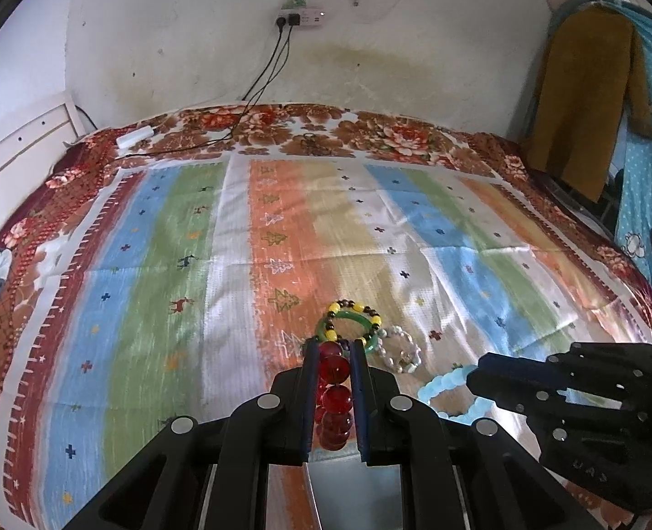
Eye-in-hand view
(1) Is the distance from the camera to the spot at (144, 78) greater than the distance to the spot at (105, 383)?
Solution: yep
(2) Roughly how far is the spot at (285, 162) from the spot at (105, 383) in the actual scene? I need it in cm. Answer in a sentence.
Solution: From the spot at (285, 162) to the spot at (105, 383) it is 64.7 cm.
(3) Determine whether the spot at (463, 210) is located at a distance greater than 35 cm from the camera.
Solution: yep
